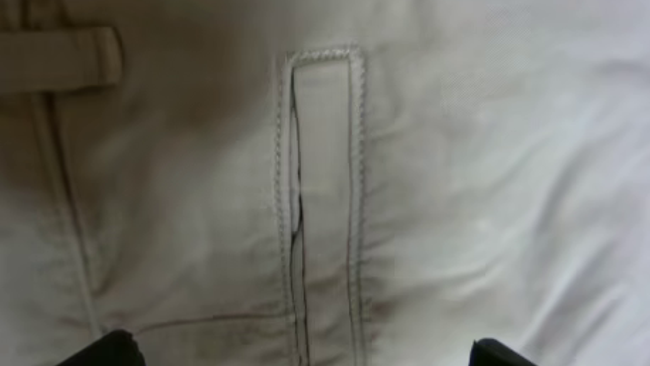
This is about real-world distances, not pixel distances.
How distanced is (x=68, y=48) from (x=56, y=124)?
20 mm

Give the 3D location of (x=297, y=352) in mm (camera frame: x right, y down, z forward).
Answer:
(-9, 57, 153)

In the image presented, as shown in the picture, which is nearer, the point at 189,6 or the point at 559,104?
the point at 189,6

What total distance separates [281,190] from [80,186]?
56 millimetres

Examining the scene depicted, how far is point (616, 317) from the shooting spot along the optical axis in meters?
0.17

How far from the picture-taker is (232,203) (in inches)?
5.27

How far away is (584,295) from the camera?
16.3 cm

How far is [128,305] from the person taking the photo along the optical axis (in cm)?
13.8

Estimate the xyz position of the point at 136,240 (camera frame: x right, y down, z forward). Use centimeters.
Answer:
(-5.5, 1.7, 13.3)

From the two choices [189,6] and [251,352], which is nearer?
[189,6]

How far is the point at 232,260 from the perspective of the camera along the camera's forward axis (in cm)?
13.9

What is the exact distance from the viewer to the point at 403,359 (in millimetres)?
160

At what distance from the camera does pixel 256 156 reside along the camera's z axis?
0.13 meters

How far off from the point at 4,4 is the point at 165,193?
0.199 feet

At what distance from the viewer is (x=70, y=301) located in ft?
0.44

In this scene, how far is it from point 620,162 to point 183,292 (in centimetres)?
14.3

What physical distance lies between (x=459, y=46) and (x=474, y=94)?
1.5 cm

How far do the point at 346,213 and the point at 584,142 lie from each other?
0.250ft

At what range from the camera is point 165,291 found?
0.14 meters

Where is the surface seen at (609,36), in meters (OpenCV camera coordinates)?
(0.081, -0.042, 0.135)
